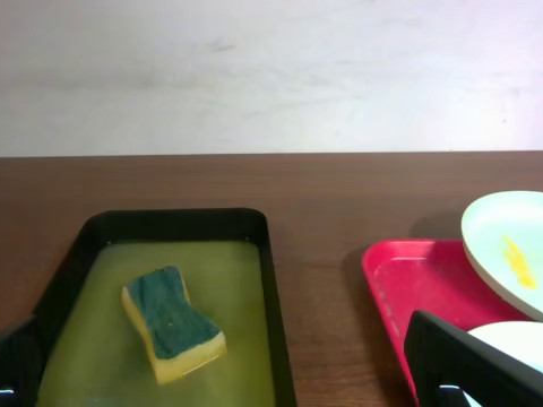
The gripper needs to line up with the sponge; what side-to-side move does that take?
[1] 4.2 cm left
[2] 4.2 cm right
1
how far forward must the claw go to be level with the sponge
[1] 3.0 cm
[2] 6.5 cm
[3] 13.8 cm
3
